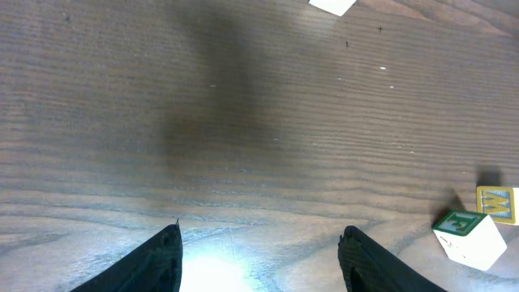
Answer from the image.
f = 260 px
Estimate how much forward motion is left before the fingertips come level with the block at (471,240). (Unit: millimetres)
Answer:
73 mm.
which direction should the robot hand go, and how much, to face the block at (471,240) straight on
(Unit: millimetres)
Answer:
Right 156 mm; down 75 mm.
